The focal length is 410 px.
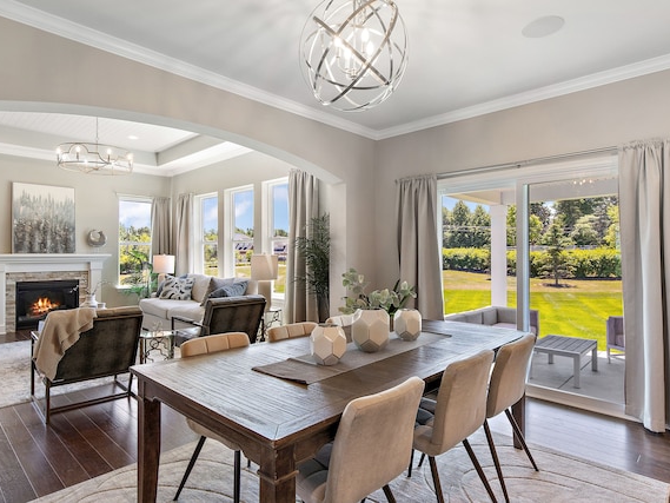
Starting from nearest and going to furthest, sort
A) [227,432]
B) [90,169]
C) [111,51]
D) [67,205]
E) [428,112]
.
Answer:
[227,432] < [111,51] < [428,112] < [90,169] < [67,205]

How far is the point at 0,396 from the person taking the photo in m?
3.64

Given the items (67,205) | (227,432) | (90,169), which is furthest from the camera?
(67,205)

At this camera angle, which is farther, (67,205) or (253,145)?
(67,205)

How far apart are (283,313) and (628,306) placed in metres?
3.94

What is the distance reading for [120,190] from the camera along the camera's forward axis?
7757 millimetres

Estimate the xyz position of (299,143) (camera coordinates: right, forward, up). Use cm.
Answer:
(-36, 415, 111)

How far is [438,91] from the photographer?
3794 mm

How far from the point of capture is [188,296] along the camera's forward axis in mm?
6680

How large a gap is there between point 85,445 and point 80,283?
5187mm

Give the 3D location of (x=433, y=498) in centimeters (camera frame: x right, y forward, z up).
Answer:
(54, 225, -136)

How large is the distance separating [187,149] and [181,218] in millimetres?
1494

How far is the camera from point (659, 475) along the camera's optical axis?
8.23 feet

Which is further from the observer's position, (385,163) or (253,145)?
(385,163)

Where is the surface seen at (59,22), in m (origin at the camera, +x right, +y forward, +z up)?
(-1.78, 2.57, 1.47)

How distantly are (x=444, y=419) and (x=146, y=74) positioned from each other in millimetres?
3057

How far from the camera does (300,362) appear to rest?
6.76ft

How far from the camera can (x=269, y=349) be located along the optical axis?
235 cm

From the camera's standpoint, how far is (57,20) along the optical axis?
255cm

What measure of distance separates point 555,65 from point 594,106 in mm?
557

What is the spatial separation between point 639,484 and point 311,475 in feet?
6.73

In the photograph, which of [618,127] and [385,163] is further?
[385,163]

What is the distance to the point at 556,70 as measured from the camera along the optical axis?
11.1 ft
